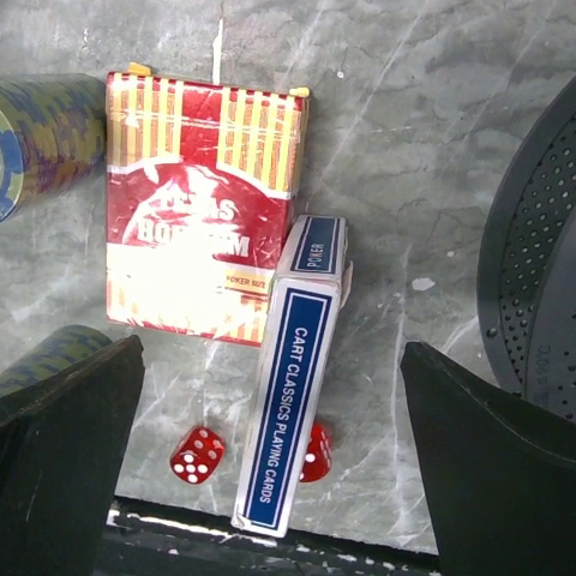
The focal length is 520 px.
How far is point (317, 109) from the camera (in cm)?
18.3
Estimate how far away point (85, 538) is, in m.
0.109
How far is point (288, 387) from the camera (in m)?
0.147
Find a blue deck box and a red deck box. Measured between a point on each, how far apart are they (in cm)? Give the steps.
Blue deck box: at (294, 372), depth ≈ 14.5 cm
Red deck box: at (198, 228), depth ≈ 18.2 cm
Offset across the image ≈ 5.5 cm
Depth offset = 18.2 - 14.5 = 3.7 cm
Distance = √(offset across the image² + depth offset²) = √(5.5² + 3.7²) = 6.6 cm
